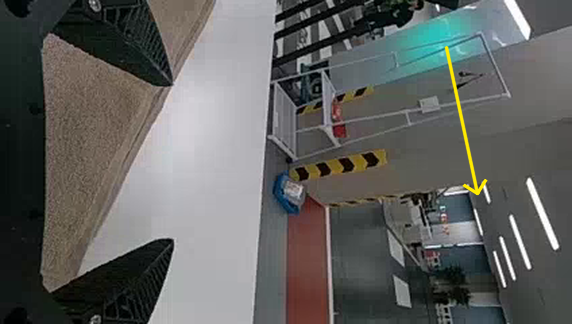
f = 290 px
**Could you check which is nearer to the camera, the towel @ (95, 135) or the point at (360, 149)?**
In this photo, of the towel @ (95, 135) and the point at (360, 149), the one closer to the camera is the towel @ (95, 135).

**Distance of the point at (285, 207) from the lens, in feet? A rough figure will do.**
The distance between the lens and the point at (285, 207) is 7 ft.

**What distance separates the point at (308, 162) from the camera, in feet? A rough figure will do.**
The point at (308, 162) appears at a camera distance of 8 ft.

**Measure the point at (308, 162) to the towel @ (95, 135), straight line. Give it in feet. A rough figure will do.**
In the real scene, the point at (308, 162) and the towel @ (95, 135) are separated by 7 ft, point to point.

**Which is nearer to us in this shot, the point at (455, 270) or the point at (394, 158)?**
Between the point at (455, 270) and the point at (394, 158), the one closer to the camera is the point at (394, 158).

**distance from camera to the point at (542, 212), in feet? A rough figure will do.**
The image puts the point at (542, 212) at a depth of 16 ft.

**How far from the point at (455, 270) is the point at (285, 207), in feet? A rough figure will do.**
A straight line from the point at (285, 207) to the point at (455, 270) would be 41 ft long.

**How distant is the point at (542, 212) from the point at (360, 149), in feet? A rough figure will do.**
The estimated distance from the point at (542, 212) to the point at (360, 149) is 15 ft.

